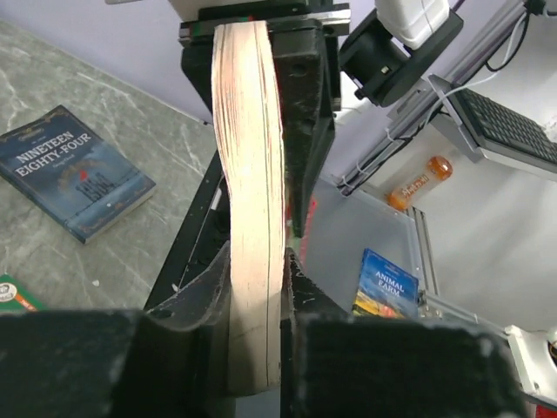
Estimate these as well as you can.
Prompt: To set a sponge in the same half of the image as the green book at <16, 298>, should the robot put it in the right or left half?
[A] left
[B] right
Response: [A]

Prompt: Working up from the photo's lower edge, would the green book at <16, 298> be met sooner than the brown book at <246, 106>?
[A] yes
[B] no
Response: [A]

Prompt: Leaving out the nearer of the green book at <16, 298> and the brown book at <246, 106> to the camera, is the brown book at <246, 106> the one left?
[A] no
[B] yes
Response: [A]

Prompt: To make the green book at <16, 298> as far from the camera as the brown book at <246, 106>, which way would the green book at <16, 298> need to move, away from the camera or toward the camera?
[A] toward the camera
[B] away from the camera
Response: [A]

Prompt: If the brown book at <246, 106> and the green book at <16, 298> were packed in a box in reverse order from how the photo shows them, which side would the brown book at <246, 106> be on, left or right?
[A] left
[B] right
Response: [A]

